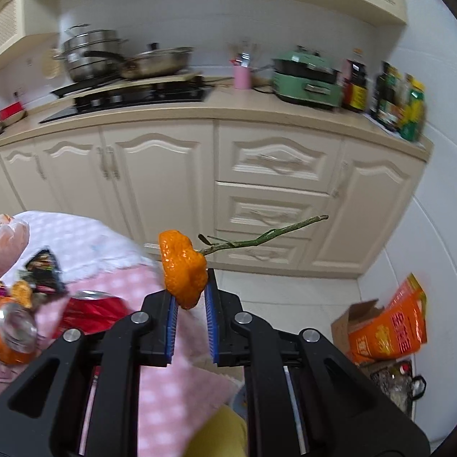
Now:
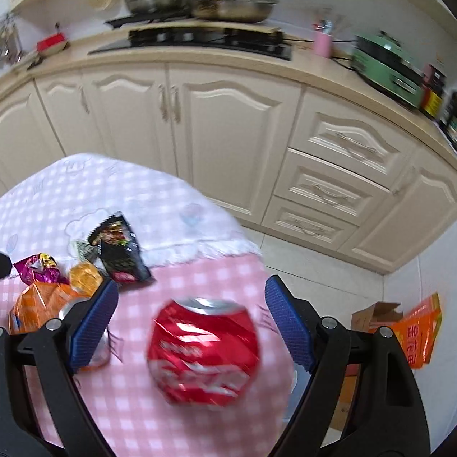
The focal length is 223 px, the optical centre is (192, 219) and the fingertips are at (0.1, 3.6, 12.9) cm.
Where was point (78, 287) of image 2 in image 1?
[16, 298]
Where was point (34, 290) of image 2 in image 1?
out of view
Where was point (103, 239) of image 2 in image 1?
[35, 265]
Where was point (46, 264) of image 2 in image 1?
out of view
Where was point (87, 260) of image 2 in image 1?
[23, 280]
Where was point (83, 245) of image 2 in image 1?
[23, 272]
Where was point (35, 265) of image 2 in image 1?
out of view
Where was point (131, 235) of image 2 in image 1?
[54, 263]
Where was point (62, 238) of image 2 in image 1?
[12, 271]
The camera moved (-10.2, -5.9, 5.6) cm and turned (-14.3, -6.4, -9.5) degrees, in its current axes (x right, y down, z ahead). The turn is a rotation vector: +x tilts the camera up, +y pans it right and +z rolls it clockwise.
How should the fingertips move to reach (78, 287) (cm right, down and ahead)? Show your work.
In image 1: (16, 298)
Lens distortion: too large to triangulate
Depth by eye ≈ 19.2 cm
Right of the camera ≈ -11.3 cm
Down from the camera ≈ 6.7 cm
From the fingertips = (right, down, depth) - fingertips = (-11.3, 6.7, 19.2) - (0.1, 3.6, 12.9) = (-11.4, 3.1, 6.3) cm
Between the fingers? no
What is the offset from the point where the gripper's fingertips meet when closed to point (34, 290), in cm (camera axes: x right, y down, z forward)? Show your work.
In image 1: out of view, so can't triangulate
Depth by eye ≈ 16.9 cm
Right of the camera ≈ -15.5 cm
Down from the camera ≈ 7.0 cm
From the fingertips = (right, down, depth) - fingertips = (-15.5, 7.0, 16.9) - (0.1, 3.6, 12.9) = (-15.6, 3.4, 4.0) cm
Between the fingers? no
